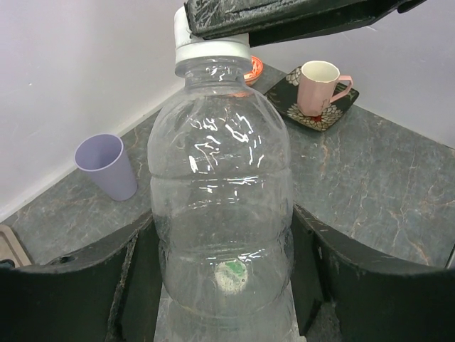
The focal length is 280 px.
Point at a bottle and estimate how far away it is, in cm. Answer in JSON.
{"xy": [220, 149], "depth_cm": 9.0}
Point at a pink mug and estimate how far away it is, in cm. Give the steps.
Pixel: (320, 78)
Edges: (323, 109), (328, 63)
Size in the image = sqrt((328 - 323)**2 + (109 - 63)**2) = 46 px
Actual size ~ 10.4 cm
Depth = focal length * actual size / size in the image = 280 * 10.4 / 46 = 63.3 cm
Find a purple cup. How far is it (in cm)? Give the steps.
Pixel: (102, 157)
Edges: (85, 140), (136, 188)
Size in the image = sqrt((136 - 85)**2 + (188 - 140)**2) = 70 px
Actual size ~ 13.6 cm
Depth = focal length * actual size / size in the image = 280 * 13.6 / 70 = 54.4 cm
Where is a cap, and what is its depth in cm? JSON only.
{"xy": [190, 46], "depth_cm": 9.9}
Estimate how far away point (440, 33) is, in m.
0.555
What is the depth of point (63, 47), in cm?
51.8
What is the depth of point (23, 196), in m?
0.588
